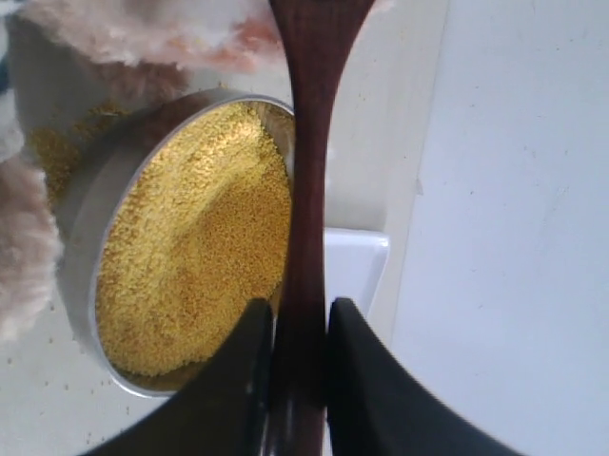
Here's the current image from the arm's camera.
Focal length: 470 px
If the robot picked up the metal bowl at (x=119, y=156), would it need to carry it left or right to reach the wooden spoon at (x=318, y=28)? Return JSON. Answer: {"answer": "right"}
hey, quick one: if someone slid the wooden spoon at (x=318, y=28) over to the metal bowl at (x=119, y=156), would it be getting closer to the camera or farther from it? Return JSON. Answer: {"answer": "farther"}
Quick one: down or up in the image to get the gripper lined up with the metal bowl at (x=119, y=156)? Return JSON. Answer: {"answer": "up"}
